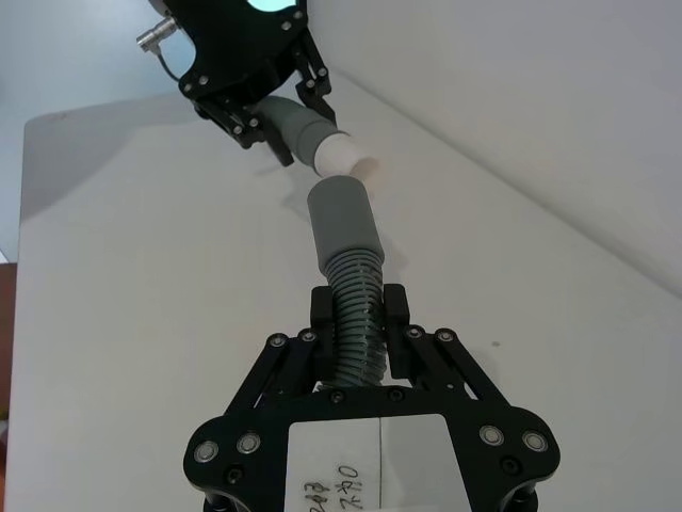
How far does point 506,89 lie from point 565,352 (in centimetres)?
27.0

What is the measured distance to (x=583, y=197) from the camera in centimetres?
39.5

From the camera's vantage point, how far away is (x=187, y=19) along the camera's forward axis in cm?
24.6

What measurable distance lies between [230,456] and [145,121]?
2.154 feet

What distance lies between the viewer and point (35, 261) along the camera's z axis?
1.413ft

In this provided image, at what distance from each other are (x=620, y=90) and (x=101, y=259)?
49.3cm

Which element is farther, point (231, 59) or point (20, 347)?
point (20, 347)

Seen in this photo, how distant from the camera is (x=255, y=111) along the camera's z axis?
0.24 meters

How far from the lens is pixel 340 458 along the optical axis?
0.334 ft

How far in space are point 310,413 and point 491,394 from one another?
5.7 centimetres

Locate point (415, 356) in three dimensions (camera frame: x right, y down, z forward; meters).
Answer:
(0.025, 0.035, 0.146)

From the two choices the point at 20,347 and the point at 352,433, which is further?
the point at 20,347

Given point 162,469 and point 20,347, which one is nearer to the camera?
point 162,469

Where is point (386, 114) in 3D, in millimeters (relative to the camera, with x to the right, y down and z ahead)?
(60, -197, 582)

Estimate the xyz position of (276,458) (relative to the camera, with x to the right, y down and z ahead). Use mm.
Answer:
(-16, 50, 102)

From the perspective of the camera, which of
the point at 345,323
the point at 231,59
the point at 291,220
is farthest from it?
the point at 291,220

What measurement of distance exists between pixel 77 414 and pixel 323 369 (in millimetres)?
251

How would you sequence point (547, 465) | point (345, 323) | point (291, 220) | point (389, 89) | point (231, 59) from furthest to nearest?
point (389, 89) → point (291, 220) → point (231, 59) → point (345, 323) → point (547, 465)

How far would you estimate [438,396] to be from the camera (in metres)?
0.12

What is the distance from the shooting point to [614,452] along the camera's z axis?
0.25 meters

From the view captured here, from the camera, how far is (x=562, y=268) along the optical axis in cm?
35.4

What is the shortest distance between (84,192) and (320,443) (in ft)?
1.75

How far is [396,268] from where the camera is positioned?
1.210 ft
